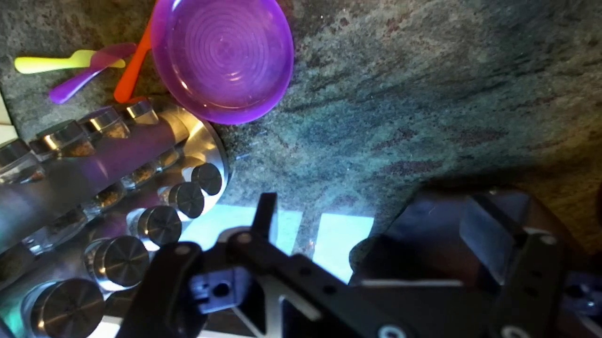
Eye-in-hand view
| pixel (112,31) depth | 473 mm |
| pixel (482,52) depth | 405 mm |
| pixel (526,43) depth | 394 mm |
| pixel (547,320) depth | 73 mm |
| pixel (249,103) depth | 472 mm |
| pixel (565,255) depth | 109 mm |
